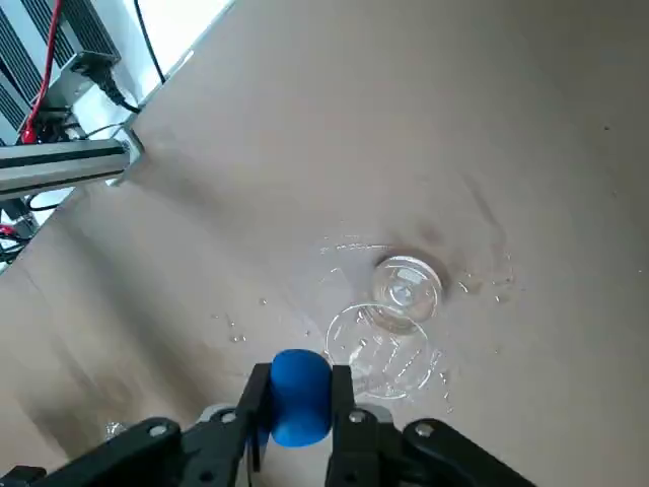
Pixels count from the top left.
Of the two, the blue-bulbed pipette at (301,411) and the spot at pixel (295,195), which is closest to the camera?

blue-bulbed pipette at (301,411)

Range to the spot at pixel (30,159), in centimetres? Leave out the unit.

39.6

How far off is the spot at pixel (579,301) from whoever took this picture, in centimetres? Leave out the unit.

37.1

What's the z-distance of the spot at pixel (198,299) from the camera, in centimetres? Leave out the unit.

54.5

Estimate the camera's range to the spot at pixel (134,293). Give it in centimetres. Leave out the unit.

58.7

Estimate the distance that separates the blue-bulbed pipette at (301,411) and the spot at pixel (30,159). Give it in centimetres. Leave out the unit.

42.0

